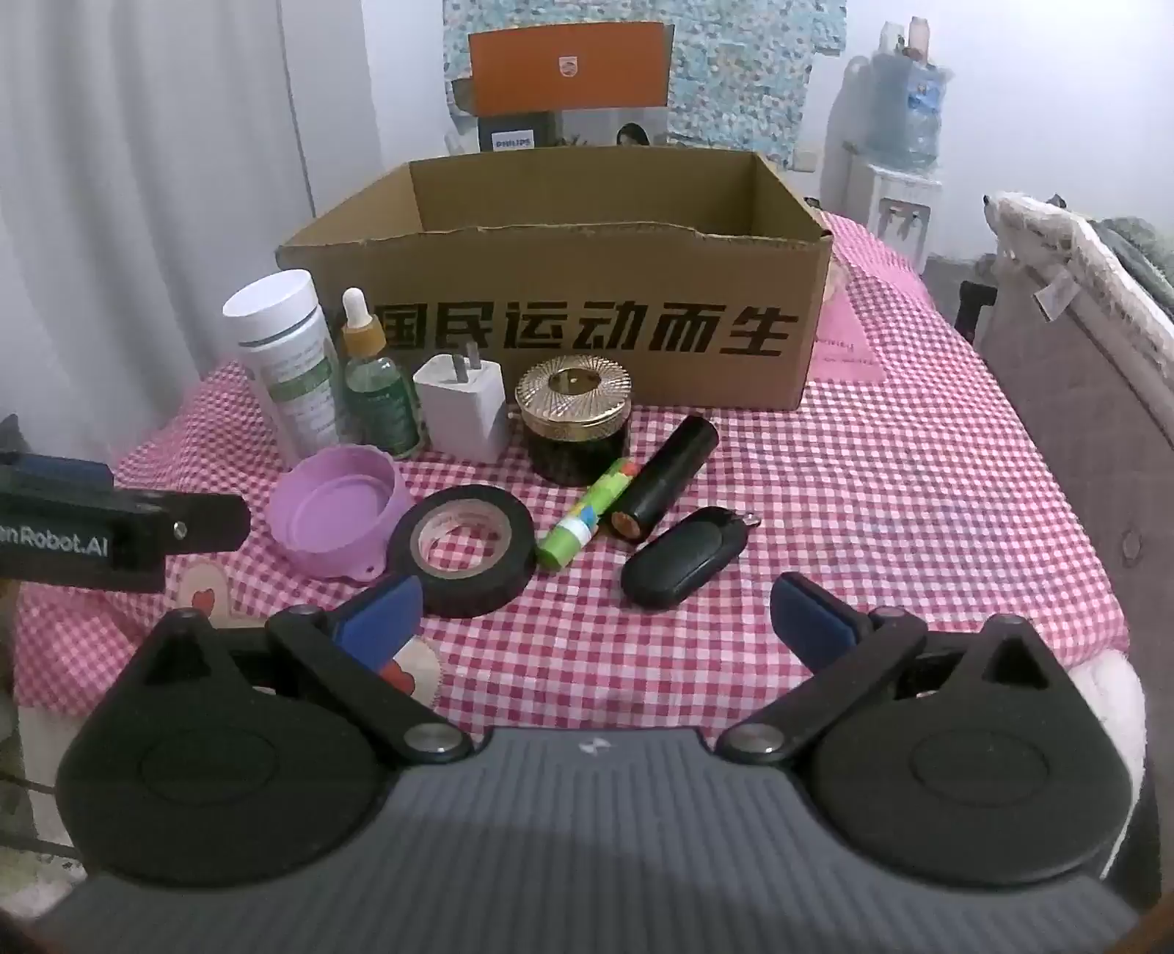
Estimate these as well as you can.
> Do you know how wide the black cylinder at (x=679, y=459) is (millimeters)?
Close to 23 millimeters.
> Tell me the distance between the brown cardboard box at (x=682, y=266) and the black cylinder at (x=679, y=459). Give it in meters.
It's about 0.096 meters.
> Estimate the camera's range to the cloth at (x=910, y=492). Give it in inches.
Its depth is about 10.4 inches.
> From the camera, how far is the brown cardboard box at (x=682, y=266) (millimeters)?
Depth: 260 millimeters.
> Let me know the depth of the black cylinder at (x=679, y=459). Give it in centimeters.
That's 27.0 centimeters.
